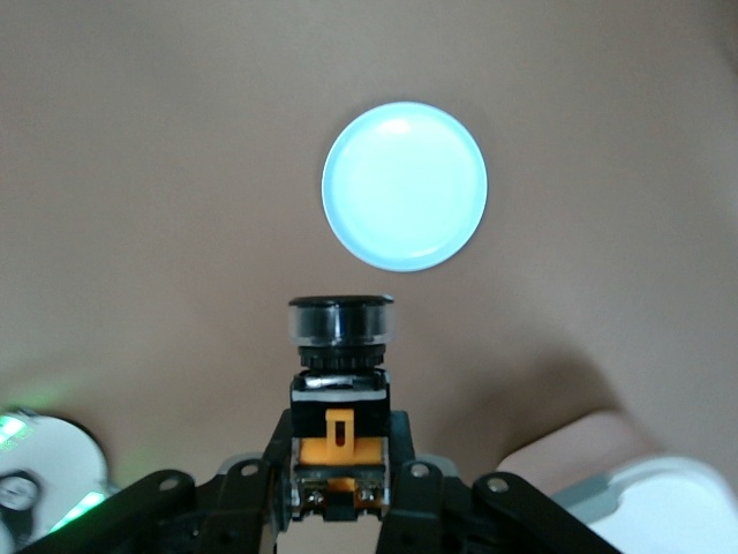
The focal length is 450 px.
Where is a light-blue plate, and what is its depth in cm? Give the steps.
Location: (404, 173)
Edge pixels: (405, 102), (405, 270)
Size in the image = 270 - 102 = 168 px
True size ≈ 18.7 cm
Distance = focal length * true size / size in the image = 450 * 18.7 / 168 = 50.1 cm
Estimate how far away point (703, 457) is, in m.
0.575
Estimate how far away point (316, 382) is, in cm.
13.7
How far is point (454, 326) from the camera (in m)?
0.556
